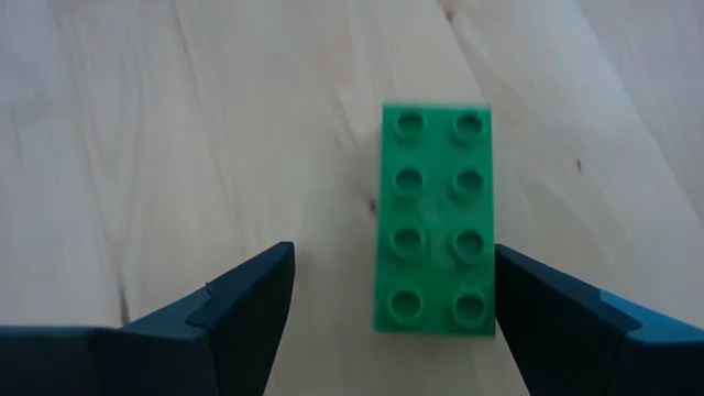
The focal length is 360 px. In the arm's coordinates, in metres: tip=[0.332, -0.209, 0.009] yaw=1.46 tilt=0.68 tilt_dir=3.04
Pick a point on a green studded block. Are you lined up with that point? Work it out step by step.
Green studded block: pixel (433, 220)
Spot straight below the gripper: (388, 263)
Offset right in the image ≈ 0.011 m
Offset up in the image ≈ 0.009 m
Image right, in the arm's axes = (cos(yaw), sin(yaw)) = (cos(1.46), sin(1.46)) = (0.111, 0.994)
Image up, in the arm's axes = (-sin(yaw), cos(yaw)) = (-0.994, 0.111)
Move = offset right × image right + offset up × image up = 0.011 × (0.111, 0.994) + 0.009 × (-0.994, 0.111) = (-0.008, 0.012) m
Target = tip + move = (0.332, -0.209) + (-0.008, 0.012) = (0.324, -0.197) m
Length of the move = √((-0.008)² + 0.012²) = 0.014 m
Lined up (within 0.02 m)? 0.014 < 0.02, so yes
